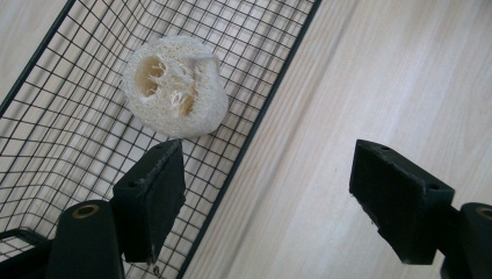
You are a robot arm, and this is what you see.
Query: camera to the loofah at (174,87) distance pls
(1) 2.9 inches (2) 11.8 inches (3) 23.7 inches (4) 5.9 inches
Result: (4)
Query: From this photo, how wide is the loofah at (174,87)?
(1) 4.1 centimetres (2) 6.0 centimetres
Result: (2)
